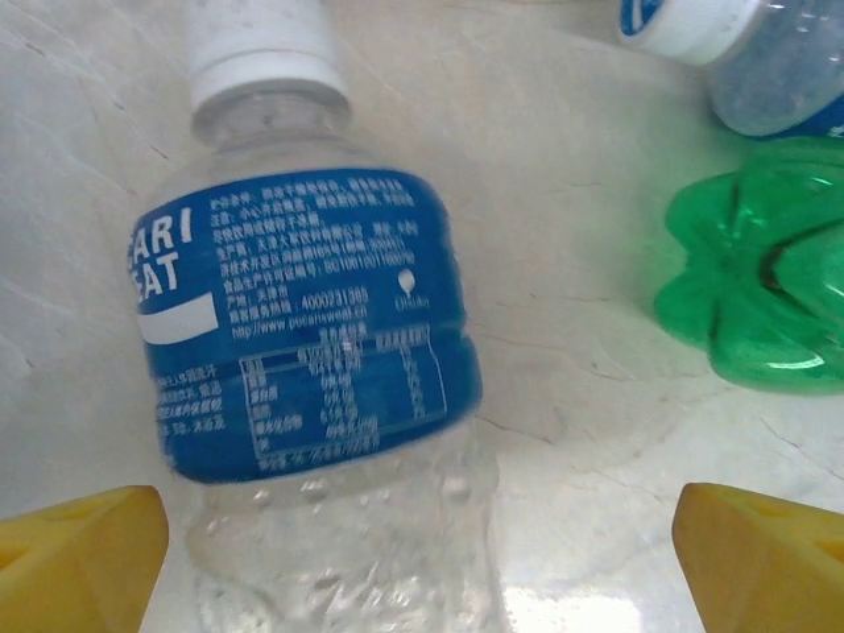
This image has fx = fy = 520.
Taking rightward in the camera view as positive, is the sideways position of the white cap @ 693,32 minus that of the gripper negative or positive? positive
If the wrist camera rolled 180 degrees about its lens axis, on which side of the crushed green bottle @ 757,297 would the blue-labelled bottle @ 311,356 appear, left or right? right
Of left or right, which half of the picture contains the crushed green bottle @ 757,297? right
